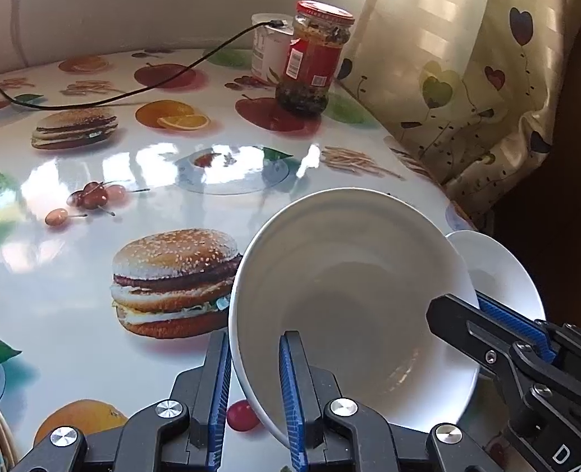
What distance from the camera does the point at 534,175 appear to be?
2.591 ft

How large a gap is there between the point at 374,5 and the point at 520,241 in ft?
2.55

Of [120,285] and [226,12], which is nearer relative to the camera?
[120,285]

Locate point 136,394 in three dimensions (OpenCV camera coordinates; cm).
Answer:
(-8.3, 8.7, 16.1)

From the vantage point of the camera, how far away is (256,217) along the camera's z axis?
27.2cm

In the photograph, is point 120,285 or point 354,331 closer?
point 354,331

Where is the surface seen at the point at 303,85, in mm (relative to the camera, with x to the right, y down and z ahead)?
(19, -174, 372)

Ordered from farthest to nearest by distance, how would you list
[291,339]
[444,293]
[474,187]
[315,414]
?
[474,187] > [444,293] > [291,339] > [315,414]

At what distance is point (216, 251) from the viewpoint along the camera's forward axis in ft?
0.79

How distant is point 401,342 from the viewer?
0.515 feet

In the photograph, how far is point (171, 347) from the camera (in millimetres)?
186

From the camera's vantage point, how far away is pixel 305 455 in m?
0.07

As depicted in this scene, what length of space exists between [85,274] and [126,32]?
41.8 centimetres

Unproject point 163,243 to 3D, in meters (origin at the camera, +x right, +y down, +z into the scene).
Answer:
(-0.089, 0.005, 0.232)

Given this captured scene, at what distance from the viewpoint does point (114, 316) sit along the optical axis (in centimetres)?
18.7

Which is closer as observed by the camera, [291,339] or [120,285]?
[291,339]

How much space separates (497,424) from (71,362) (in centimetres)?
30.3

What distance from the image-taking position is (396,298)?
0.532 ft

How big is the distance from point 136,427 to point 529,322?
0.512ft

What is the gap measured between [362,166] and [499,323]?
26.7cm

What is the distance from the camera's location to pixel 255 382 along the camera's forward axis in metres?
0.11

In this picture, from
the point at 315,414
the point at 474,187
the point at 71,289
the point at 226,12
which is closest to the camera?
the point at 315,414

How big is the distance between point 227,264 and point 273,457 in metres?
0.13
